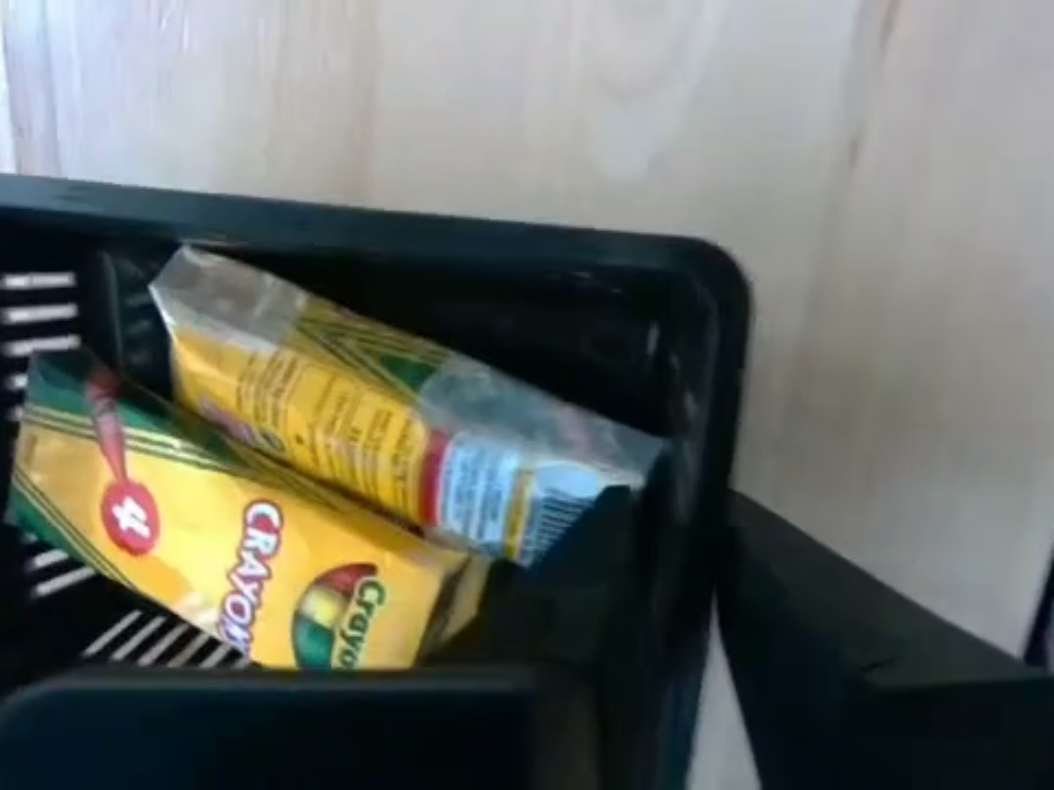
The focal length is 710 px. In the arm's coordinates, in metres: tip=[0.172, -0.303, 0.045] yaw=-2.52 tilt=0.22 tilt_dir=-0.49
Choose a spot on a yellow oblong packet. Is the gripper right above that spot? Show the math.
Yellow oblong packet: at (196, 523)
Going straight down, the gripper lands at: (665, 525)
Gap right in the picture ≈ -0.085 m
Gap up in the picture ≈ -0.005 m
Picture right, in the arm's axes = (cos(yaw), sin(yaw)) = (cos(-2.52), sin(-2.52)) = (-0.813, -0.582)
Picture up, in the arm's axes = (-sin(yaw), cos(yaw)) = (0.582, -0.813)
Move = gap right · picture right + gap up · picture up = -0.085 · (-0.813, -0.582) + (-0.005) · (0.582, -0.813) = (0.066, 0.054) m
New position = tip + move = (0.172, -0.303) + (0.066, 0.054) = (0.238, -0.249) m
Distance to move = √(0.066² + 0.054²) = 0.085 m
Lined up (within 0.02 m)? 0.085 ≥ 0.02, so no
